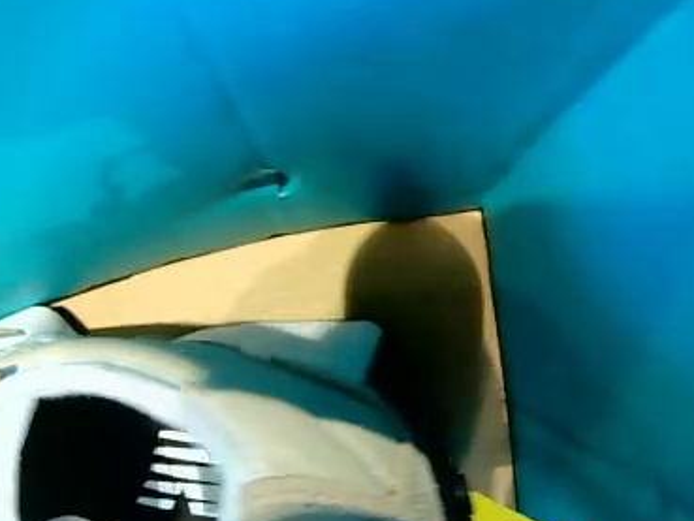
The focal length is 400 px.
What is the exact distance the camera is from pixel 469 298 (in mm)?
142

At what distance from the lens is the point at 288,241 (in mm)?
150

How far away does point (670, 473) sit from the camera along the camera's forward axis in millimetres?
46

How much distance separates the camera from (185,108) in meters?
0.062

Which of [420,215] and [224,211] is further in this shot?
[420,215]

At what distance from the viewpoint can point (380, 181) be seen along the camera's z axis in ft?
0.366

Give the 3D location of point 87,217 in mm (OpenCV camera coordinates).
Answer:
(-71, -16, 92)

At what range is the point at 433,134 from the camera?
8.6cm

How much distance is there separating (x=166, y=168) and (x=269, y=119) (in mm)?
27

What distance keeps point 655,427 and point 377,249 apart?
0.363ft

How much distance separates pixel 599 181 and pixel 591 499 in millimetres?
80

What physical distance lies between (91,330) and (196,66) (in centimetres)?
14.5

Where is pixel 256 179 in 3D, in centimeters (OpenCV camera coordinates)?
(-2.3, -2.1, 9.8)

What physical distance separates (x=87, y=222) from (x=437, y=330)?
0.402ft

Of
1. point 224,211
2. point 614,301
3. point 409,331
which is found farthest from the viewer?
point 409,331

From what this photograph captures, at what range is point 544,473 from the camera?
0.104 meters

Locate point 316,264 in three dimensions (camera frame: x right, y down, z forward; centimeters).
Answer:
(-1.1, 0.1, 14.8)

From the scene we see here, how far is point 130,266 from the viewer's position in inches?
5.50

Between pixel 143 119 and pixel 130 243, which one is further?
pixel 130 243

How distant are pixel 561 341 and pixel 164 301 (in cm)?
14.4

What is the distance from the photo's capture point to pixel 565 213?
0.275 feet

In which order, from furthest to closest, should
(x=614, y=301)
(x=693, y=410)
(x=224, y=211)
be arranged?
(x=224, y=211), (x=614, y=301), (x=693, y=410)

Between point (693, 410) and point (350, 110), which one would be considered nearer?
point (693, 410)
